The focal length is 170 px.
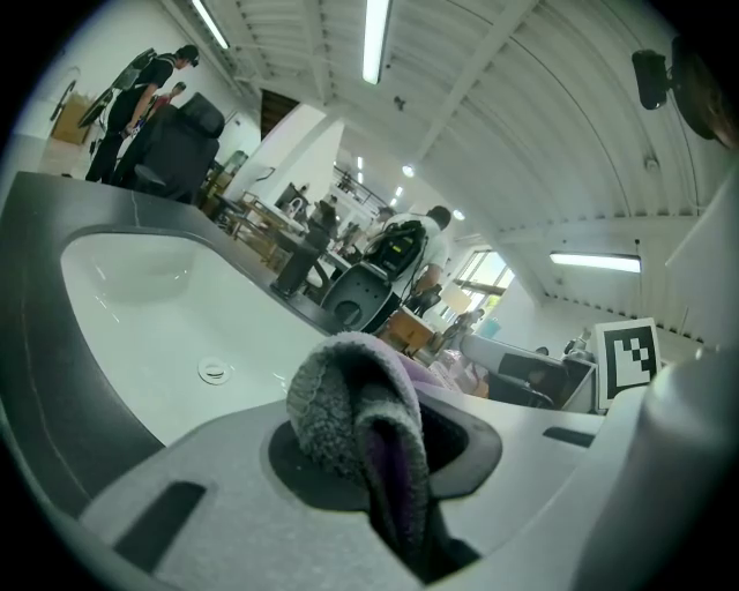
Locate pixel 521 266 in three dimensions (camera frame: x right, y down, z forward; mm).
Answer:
(2811, -568, 2800)

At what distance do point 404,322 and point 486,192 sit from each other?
232.3cm

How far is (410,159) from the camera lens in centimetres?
229.0

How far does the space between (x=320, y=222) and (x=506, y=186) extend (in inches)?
104.31

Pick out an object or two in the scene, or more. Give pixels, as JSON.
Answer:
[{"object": "purple cloth", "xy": [351, 408]}]

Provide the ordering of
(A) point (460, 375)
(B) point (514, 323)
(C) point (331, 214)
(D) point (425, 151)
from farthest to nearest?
1. (B) point (514, 323)
2. (D) point (425, 151)
3. (C) point (331, 214)
4. (A) point (460, 375)

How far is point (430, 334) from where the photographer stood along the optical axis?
2558 millimetres

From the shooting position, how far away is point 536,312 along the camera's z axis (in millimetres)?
3066

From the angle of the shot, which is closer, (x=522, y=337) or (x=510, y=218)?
(x=510, y=218)

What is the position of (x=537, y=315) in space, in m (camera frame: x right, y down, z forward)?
(3.513, 0.445, 3.001)

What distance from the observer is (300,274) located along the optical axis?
0.35 meters

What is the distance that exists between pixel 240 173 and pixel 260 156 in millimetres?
462

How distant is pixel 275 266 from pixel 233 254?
240.6 cm

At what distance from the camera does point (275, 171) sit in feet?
6.97

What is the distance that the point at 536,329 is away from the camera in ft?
9.47

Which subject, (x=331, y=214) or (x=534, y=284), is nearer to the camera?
(x=331, y=214)

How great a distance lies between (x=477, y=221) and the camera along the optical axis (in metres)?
2.60

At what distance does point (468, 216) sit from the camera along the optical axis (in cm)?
258.0
